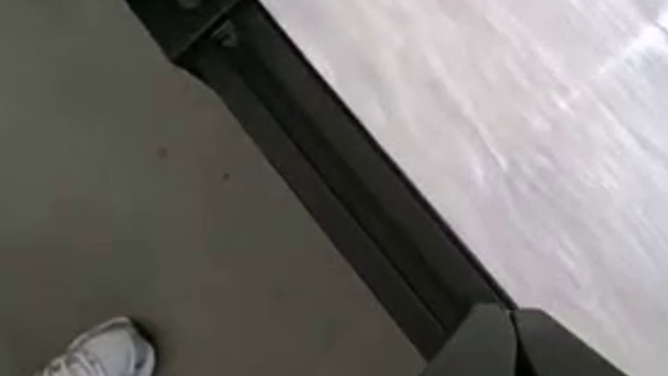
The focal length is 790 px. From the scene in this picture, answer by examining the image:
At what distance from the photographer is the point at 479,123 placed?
168mm

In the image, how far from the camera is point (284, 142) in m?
0.18

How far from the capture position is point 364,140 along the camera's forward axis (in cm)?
17.5

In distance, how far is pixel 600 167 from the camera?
0.16 meters

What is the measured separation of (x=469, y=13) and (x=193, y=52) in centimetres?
6.6

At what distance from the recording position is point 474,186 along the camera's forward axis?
165 millimetres

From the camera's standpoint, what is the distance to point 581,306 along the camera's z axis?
15.3 centimetres

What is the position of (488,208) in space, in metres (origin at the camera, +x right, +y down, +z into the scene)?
(0.033, 0.004, 0.163)

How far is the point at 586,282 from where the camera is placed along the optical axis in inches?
6.05

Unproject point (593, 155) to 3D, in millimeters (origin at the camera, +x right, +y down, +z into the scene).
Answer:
(54, -7, 159)

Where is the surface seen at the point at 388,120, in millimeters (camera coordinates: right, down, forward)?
(13, -15, 174)

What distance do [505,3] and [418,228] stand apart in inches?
2.10

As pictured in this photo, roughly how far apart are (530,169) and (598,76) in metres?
0.03

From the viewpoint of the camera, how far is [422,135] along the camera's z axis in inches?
6.72

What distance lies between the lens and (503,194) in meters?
0.16
